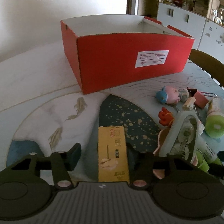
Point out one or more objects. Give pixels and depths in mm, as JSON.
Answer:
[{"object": "yellow carton", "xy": [112, 153], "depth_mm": 130}, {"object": "tabletop", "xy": [17, 82], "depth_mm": 258}]

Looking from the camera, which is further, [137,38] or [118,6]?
[118,6]

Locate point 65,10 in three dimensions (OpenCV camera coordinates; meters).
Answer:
(-0.361, -0.842, 0.761)

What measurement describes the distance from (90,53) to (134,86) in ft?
0.396

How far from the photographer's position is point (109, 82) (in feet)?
0.761

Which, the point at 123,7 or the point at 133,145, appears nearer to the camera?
the point at 133,145

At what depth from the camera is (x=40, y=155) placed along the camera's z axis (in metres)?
0.155

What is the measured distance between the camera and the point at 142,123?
0.653 feet

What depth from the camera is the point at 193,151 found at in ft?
0.445

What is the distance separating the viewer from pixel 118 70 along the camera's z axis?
21.7 cm

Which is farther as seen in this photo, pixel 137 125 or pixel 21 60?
pixel 21 60

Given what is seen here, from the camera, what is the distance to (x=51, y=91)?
0.780 ft

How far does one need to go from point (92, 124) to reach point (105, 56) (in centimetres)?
10.6

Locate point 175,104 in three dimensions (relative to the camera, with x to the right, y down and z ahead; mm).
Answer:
(121, -14, 225)

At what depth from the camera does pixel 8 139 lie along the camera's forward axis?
16.2cm

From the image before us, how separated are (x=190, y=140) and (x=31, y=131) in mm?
232

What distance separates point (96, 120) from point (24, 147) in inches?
4.81

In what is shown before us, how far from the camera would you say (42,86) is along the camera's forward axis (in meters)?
0.249
